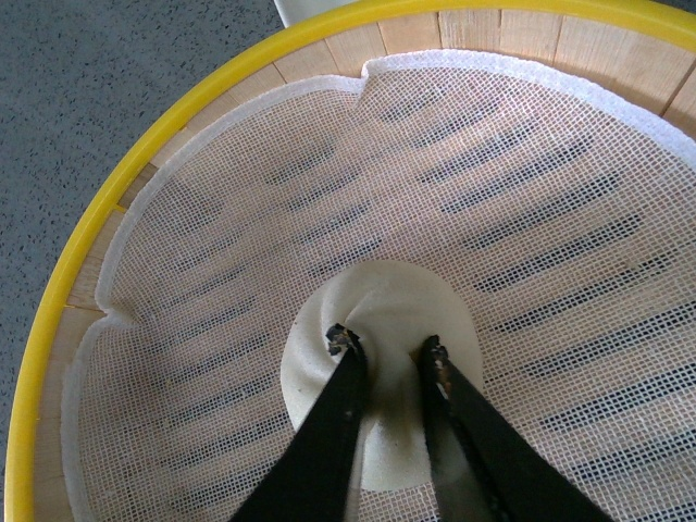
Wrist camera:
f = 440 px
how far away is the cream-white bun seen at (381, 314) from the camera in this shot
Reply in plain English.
I'd estimate 9.3 centimetres.

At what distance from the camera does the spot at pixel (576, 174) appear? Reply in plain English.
Roughly 13.1 centimetres from the viewpoint.

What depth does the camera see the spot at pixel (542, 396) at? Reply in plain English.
I'd say 11.9 centimetres.

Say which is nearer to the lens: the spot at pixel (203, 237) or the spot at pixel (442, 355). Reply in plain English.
Going with the spot at pixel (442, 355).

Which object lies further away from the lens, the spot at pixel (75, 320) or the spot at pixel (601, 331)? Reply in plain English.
That's the spot at pixel (75, 320).

